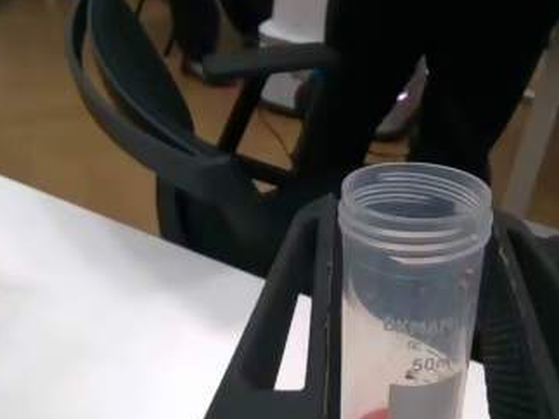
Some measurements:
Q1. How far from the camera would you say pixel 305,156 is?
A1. approximately 107.5 cm

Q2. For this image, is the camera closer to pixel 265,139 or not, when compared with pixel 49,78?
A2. yes

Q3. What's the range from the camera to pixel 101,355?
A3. approximately 36.3 cm

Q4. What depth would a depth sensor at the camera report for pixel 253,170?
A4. approximately 95.4 cm

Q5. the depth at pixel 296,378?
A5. approximately 34.5 cm

